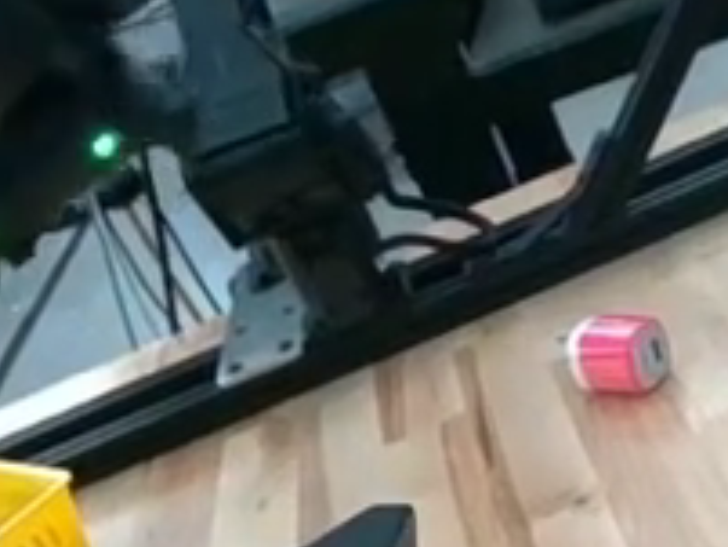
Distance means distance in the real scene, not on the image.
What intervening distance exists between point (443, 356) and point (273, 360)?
98mm

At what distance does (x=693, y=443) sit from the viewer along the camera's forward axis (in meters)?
0.449

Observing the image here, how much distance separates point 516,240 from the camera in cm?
65.1

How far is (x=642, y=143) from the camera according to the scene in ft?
2.020

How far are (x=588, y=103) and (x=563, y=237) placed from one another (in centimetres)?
32.1

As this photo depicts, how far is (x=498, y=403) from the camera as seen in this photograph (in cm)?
54.7

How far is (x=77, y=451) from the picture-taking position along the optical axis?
0.672 m

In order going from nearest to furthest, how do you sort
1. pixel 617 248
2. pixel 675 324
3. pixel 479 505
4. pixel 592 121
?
pixel 479 505 < pixel 675 324 < pixel 617 248 < pixel 592 121

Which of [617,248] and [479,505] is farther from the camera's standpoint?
[617,248]

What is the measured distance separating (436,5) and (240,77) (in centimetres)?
36.4

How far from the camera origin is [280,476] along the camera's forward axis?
0.580m

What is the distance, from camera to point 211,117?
59.9cm

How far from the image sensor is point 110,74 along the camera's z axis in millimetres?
449

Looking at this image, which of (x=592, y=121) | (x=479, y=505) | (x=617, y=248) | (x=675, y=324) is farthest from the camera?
(x=592, y=121)

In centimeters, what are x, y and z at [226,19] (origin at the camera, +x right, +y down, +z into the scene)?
(-6.4, -12.3, 59.9)

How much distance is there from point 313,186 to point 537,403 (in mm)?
170

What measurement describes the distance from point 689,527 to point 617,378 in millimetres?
102

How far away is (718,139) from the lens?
2.173 feet

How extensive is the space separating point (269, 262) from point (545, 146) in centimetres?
30.6

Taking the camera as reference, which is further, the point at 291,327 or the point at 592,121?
the point at 592,121

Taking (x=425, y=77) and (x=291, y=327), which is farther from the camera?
(x=425, y=77)

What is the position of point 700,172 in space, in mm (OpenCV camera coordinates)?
(188, -57, 636)

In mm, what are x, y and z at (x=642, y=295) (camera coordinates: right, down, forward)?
(142, 11, 581)
